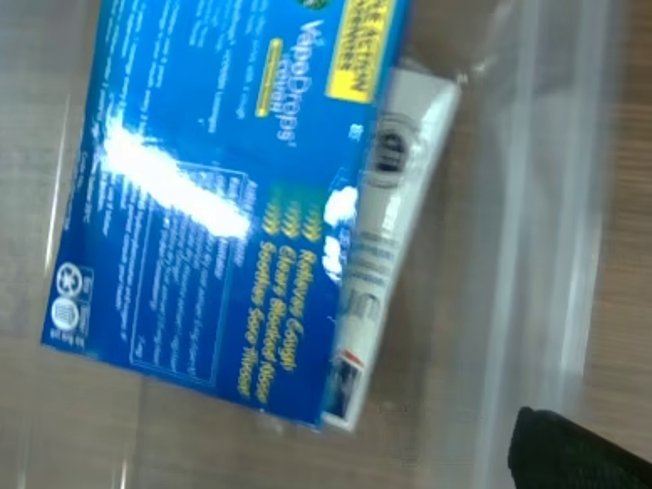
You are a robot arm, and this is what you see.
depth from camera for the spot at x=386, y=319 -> 20.8 cm
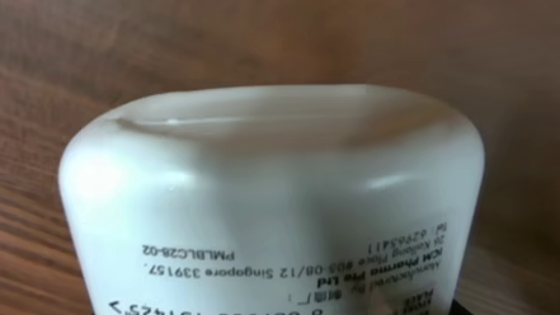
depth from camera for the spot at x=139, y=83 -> 11.2 cm
